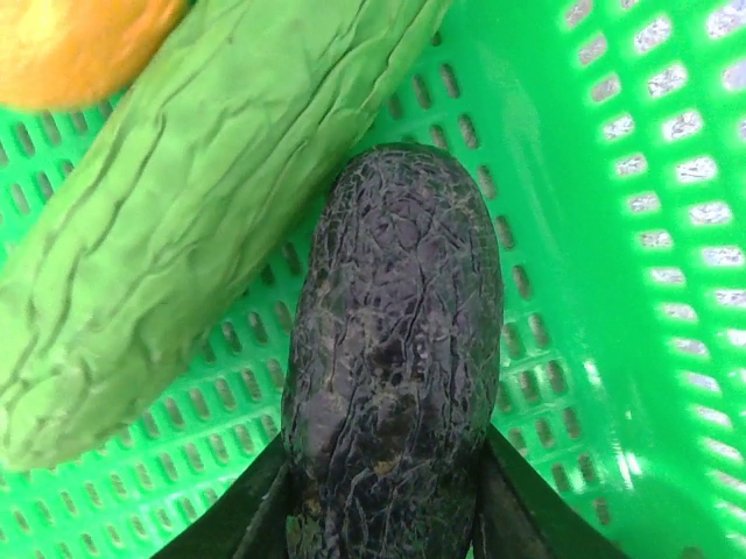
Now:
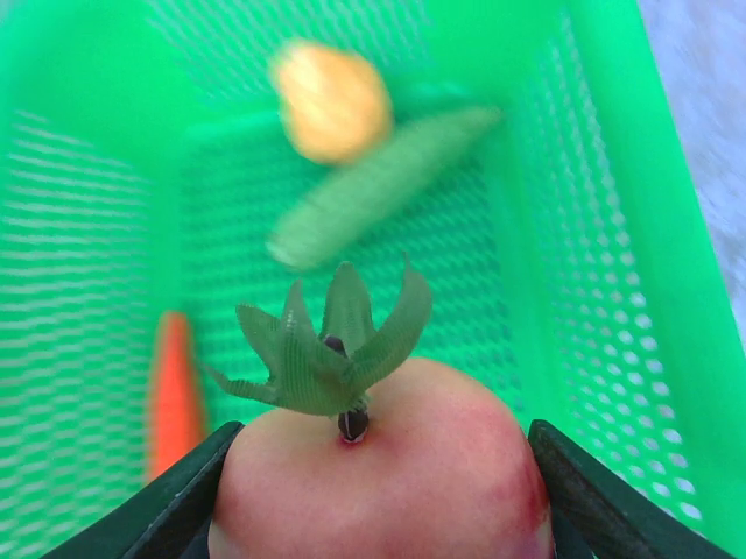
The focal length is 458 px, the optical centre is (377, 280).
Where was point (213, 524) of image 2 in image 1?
on the gripper
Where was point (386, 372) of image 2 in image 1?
moved
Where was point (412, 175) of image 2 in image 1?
[269, 132]
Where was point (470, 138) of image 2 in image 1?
out of view
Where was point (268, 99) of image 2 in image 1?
out of view
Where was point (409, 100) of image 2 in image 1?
out of view
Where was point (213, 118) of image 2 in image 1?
out of view
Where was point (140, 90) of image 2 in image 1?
out of view
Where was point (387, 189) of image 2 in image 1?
[206, 198]
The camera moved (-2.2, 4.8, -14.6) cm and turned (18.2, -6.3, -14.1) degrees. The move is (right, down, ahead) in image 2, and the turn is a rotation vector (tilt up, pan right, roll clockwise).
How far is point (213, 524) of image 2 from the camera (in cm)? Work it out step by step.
In image 1: it moves with the camera, so can't triangulate
Depth ~ 6.1 cm
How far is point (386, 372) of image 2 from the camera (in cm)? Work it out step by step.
In image 1: it moved, so can't triangulate
Depth ~ 7.2 cm
